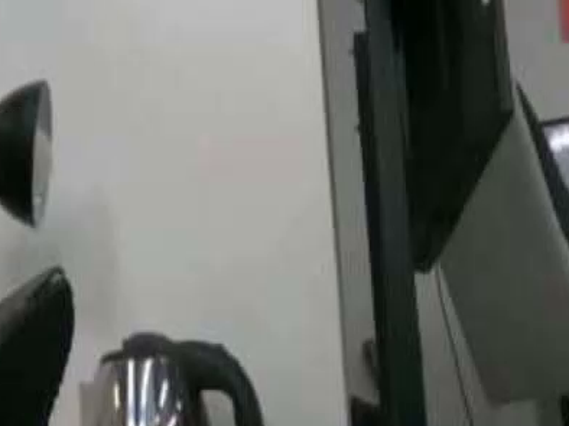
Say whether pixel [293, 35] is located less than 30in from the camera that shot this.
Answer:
no
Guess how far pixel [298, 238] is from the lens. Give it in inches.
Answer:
35.9
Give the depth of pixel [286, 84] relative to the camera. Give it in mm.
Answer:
944
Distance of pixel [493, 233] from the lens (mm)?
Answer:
1918
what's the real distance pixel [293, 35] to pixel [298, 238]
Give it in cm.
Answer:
21.0
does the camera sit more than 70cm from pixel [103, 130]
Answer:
yes
